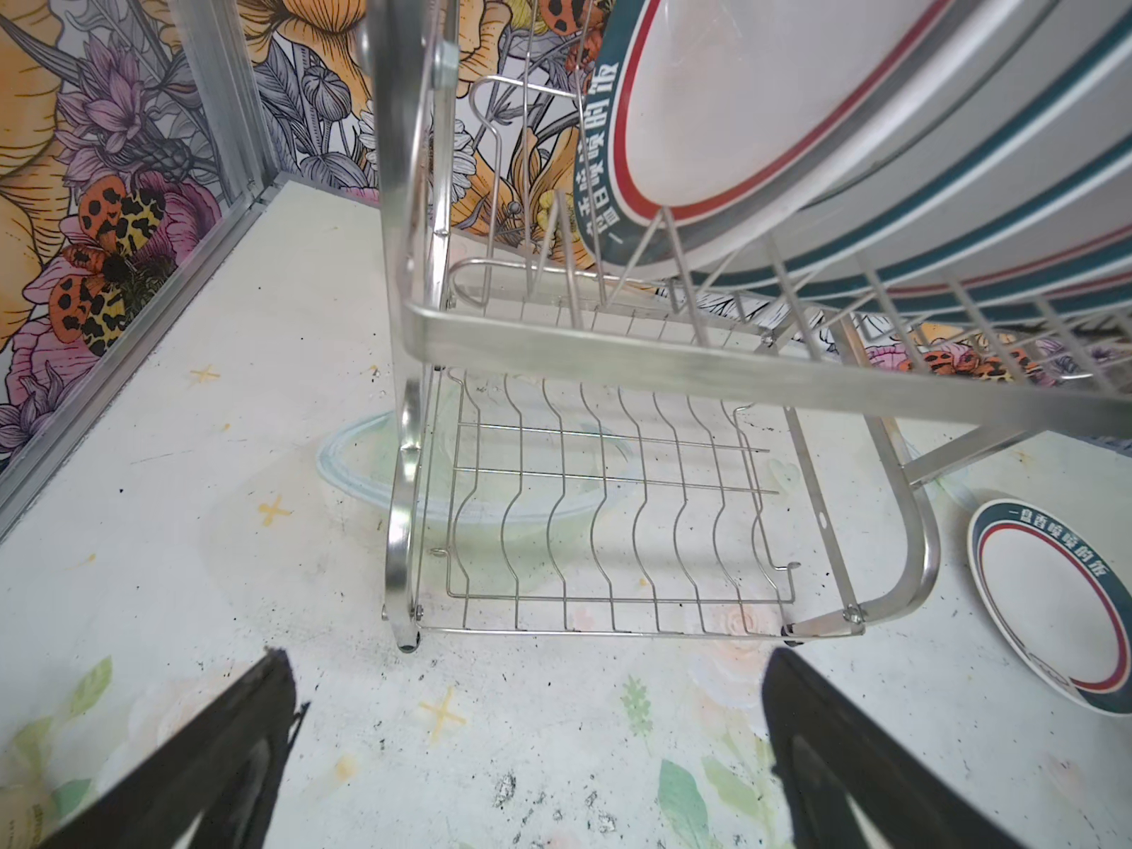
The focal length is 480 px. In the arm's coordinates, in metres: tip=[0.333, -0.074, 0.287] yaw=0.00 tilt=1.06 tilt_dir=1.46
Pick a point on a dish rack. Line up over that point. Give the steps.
Dish rack: pixel (608, 458)
Spot straight below the gripper: (444, 730)
Error right in the picture ≈ 0.131 m
Error up in the picture ≈ 0.200 m
Picture right, in the arm's axes = (cos(yaw), sin(yaw)) = (cos(0.00), sin(0.00)) = (1.000, 0.000)
Picture up, in the arm's axes = (-sin(yaw), cos(yaw)) = (0.000, 1.000)
Move = error right · picture right + error up · picture up = 0.131 · (1.000, 0.000) + 0.200 · (0.000, 1.000) = (0.131, 0.200) m
Target = tip + move = (0.333, -0.074) + (0.131, 0.200) = (0.464, 0.126) m
Distance to move = √(0.131² + 0.200²) = 0.239 m
Lined up before the move (within 0.02 m)? 0.239 ≥ 0.02, so no
